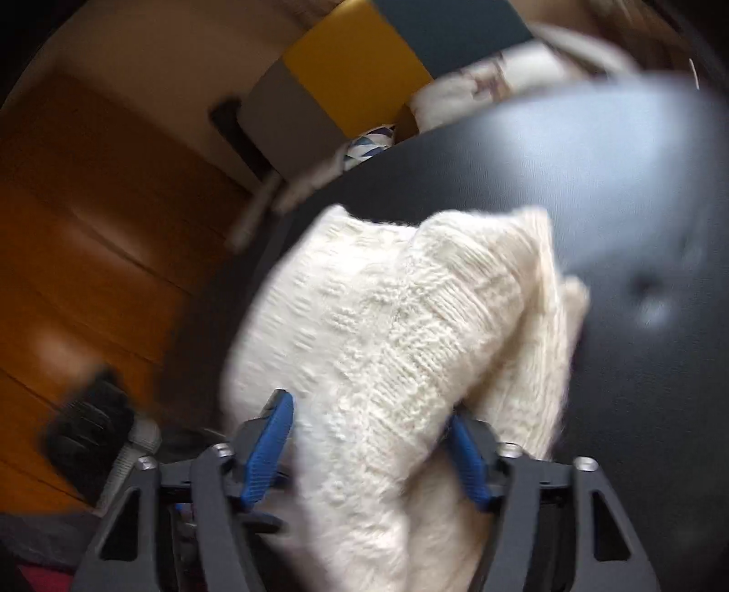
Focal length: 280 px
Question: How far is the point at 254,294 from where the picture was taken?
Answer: 45.3 cm.

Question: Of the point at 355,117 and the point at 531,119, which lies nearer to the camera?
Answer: The point at 531,119.

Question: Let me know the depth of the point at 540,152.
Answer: 23.0 cm.

